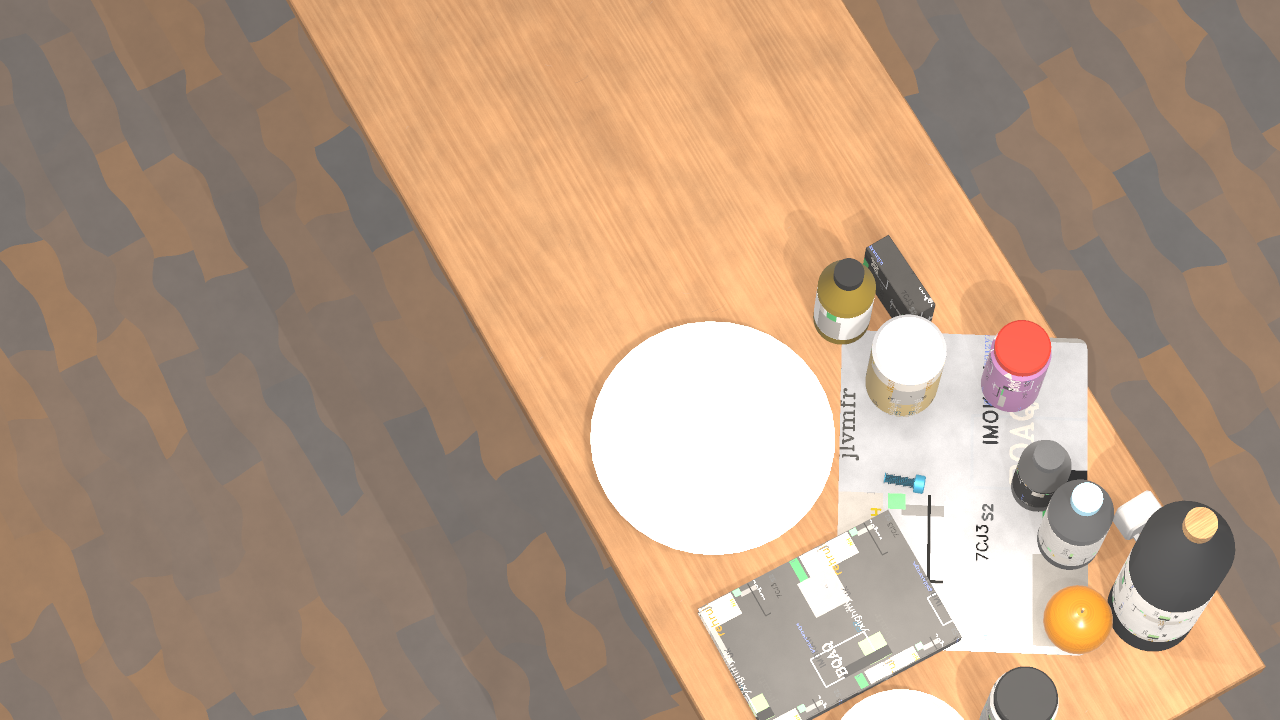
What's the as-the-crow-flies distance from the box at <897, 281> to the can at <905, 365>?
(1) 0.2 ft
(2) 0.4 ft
2
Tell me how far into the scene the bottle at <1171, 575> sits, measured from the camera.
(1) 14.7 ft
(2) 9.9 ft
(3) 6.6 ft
2
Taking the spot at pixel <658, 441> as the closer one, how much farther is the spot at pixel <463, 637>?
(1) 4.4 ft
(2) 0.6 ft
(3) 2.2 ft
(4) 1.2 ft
3
